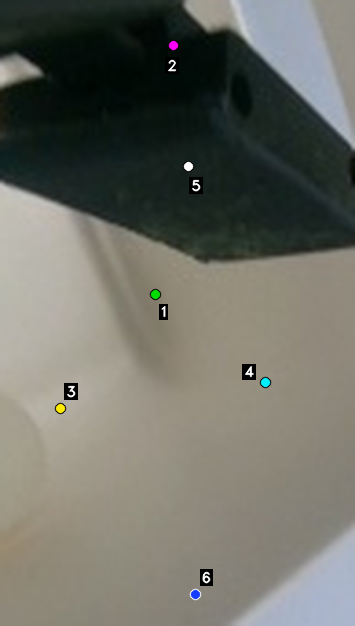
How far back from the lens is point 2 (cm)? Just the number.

8

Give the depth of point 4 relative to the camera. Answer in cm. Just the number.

24

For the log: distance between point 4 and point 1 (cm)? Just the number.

6

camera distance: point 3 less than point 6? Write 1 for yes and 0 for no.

0

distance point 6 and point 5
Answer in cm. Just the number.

9

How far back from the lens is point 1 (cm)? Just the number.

28

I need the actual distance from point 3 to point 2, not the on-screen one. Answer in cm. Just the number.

20

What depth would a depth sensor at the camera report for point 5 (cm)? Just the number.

9

